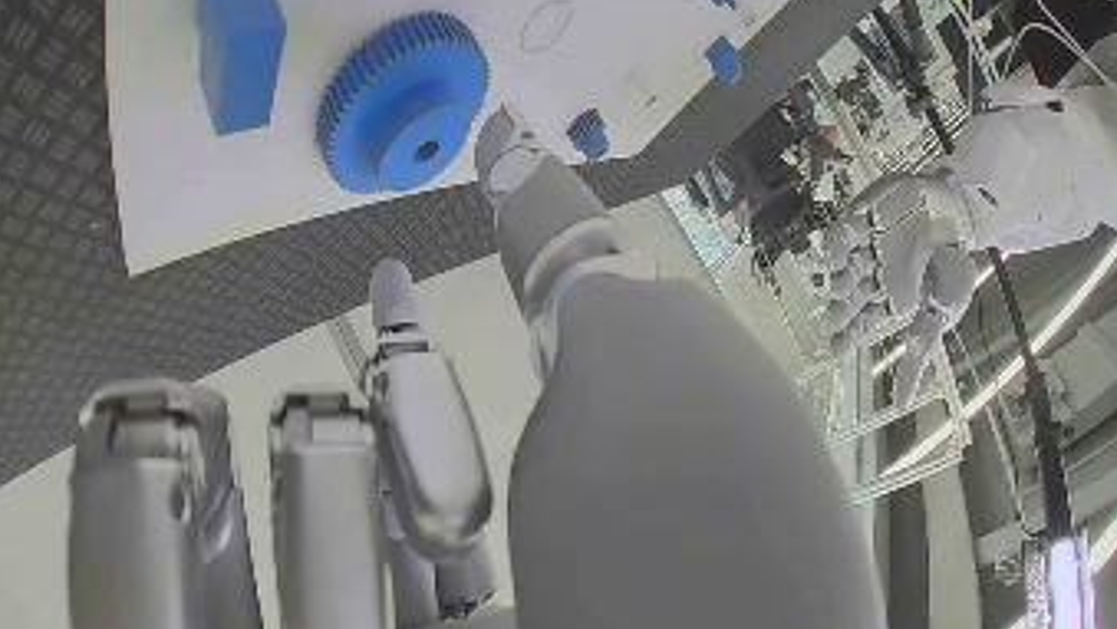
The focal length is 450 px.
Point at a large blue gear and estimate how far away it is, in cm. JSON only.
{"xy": [406, 103], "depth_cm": 11.9}
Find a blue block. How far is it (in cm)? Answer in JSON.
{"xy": [242, 21], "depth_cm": 6.1}
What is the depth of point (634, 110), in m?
0.278
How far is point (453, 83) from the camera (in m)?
0.130
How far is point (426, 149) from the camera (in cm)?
13.9
